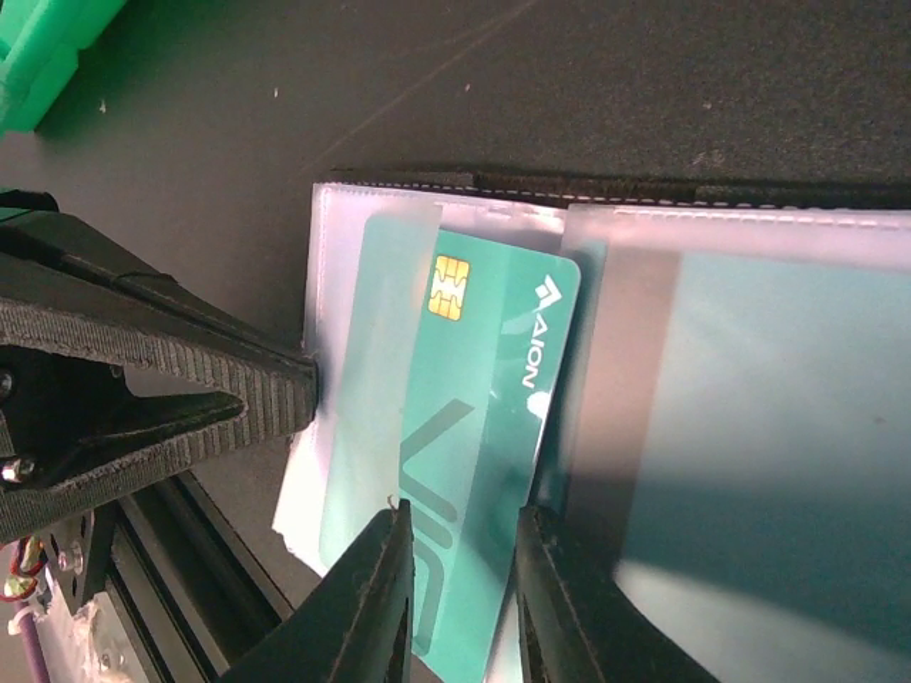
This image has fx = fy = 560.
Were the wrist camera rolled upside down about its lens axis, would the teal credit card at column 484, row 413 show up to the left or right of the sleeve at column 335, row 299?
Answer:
left
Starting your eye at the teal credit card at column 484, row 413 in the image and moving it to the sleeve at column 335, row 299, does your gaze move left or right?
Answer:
left
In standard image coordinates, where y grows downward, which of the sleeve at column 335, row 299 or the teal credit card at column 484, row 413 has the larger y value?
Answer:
the teal credit card
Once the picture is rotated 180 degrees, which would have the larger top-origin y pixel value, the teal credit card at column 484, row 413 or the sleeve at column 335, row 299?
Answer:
the sleeve
